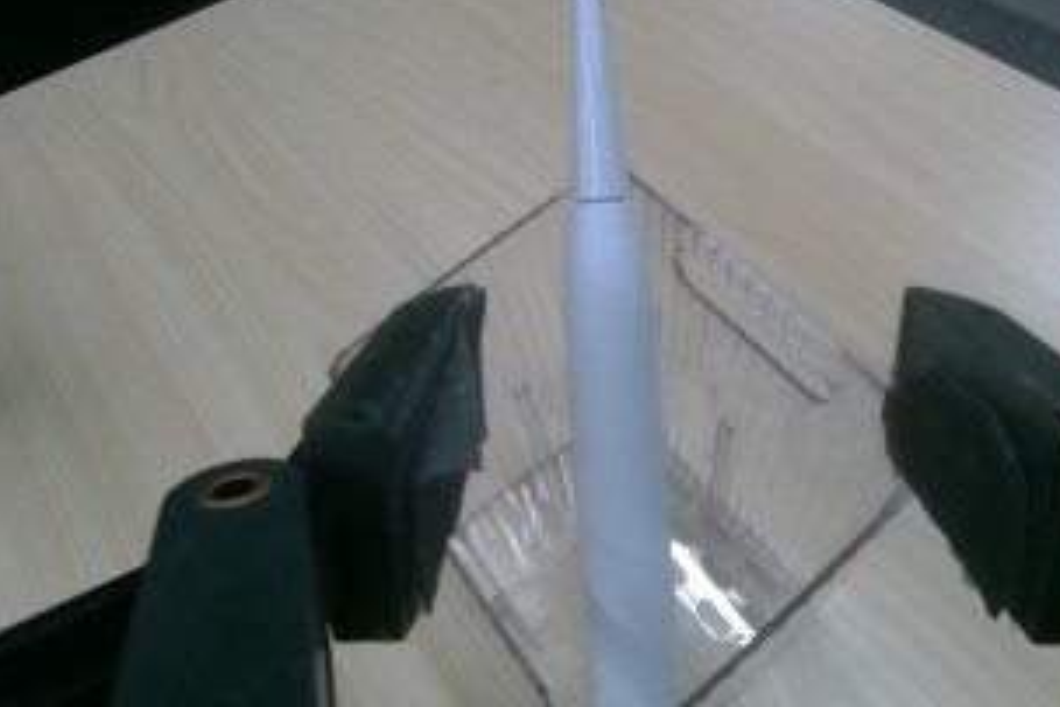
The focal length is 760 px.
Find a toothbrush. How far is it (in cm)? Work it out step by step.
Location: (606, 446)
Edge pixels: (564, 290), (651, 284)
Size in the image = sqrt((651 - 564)^2 + (290 - 284)^2) = 87 px
Actual size ≈ 2.2 cm
Depth = focal length * actual size / size in the image = 760 * 2.2 / 87 = 19.2 cm
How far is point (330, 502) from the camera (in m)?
0.068
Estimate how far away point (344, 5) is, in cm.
46.1
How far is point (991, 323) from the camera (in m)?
0.085
